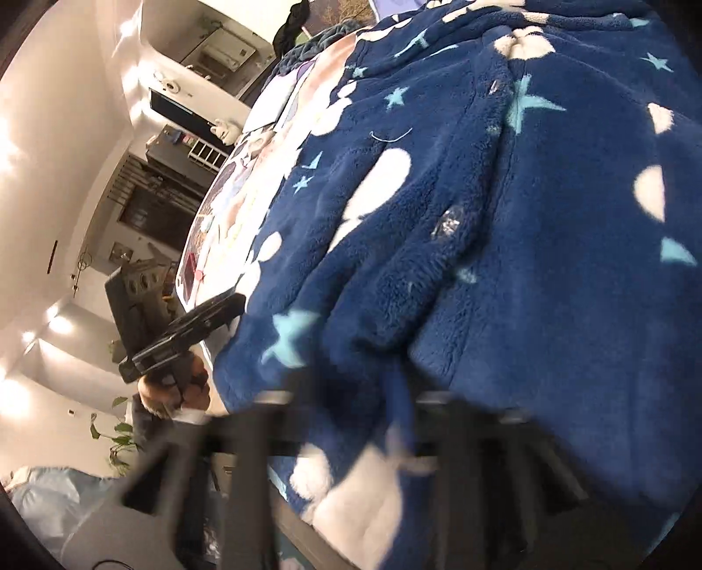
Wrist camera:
the depth at the garment located at (505,219)? No need to be exact. 86 mm
the depth at the point at (354,324)? No need to be exact. 109 mm
the depth at the point at (382,454)? No need to be exact. 88 mm
